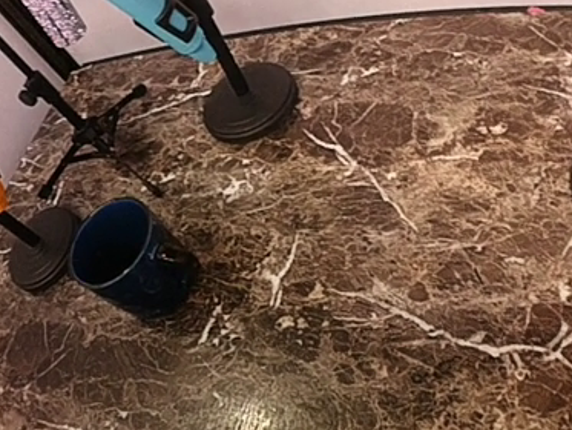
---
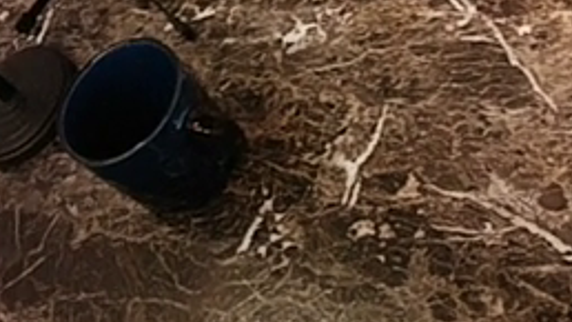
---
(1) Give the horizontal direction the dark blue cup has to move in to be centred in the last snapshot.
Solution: Right
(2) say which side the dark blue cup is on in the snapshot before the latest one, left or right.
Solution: Left
